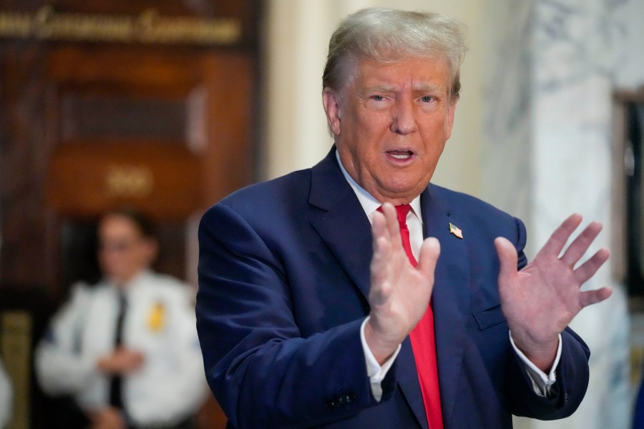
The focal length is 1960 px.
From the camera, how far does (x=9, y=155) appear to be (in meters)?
9.89

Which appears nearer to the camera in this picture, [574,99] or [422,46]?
[422,46]

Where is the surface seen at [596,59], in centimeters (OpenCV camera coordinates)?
(96, -54, 684)

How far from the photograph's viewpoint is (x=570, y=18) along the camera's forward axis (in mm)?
6812

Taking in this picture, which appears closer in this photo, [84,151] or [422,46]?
[422,46]

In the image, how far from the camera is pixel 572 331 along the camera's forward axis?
4148mm

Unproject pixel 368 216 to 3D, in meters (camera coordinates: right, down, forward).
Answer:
(0.09, 0.00, 3.89)

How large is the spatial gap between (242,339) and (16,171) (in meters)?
6.63

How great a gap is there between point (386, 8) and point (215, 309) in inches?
28.2

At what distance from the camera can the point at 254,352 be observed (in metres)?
3.37

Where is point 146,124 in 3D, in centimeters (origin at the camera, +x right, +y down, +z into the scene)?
(-91, -47, 1022)

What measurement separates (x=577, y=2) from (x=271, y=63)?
314 cm

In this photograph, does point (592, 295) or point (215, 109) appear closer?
point (592, 295)

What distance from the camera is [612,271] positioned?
700 cm

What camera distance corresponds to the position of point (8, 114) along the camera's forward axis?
9922mm

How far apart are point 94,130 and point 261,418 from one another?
6.99m

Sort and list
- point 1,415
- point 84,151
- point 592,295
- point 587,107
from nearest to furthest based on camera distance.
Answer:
point 592,295
point 587,107
point 1,415
point 84,151

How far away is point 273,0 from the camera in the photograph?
973cm

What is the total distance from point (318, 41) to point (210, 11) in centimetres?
132

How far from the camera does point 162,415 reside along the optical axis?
9.00 meters

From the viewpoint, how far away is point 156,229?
10.1 meters

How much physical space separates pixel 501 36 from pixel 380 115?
3682 millimetres

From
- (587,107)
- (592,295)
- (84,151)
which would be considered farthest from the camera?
(84,151)
